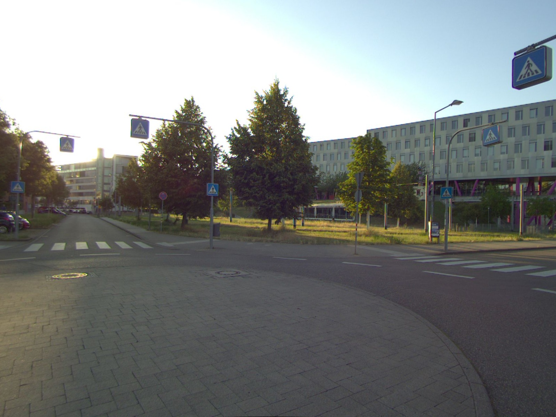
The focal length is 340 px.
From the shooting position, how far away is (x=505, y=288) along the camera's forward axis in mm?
7992

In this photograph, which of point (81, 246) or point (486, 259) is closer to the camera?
point (486, 259)

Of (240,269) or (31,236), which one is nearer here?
(240,269)

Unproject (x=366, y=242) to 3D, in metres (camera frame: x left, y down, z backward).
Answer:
(-5.21, 1.91, -20.37)

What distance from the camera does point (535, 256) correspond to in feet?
52.5

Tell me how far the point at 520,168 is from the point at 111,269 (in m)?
94.5

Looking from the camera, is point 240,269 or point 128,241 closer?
point 240,269

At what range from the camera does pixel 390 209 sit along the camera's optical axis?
55.7 m

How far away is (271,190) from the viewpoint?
22936 mm

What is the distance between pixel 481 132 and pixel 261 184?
12.6m

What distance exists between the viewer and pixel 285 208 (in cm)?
2324

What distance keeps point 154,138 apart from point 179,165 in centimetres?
304

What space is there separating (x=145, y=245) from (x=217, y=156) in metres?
14.8

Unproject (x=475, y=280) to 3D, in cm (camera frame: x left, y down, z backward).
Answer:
(-508, 178, -894)

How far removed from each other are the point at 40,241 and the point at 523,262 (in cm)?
2254

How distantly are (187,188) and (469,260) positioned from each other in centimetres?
2121

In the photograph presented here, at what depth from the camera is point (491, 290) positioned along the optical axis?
25.6ft

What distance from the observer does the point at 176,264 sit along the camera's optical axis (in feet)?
34.6

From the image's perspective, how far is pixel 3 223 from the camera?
22855 mm

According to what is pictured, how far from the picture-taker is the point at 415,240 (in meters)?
22.1

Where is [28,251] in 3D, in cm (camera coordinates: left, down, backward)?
(1031, 170, -1386)

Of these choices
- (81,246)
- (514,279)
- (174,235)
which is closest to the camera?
(514,279)

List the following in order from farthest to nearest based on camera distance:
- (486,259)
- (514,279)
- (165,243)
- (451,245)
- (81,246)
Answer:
1. (451,245)
2. (165,243)
3. (81,246)
4. (486,259)
5. (514,279)
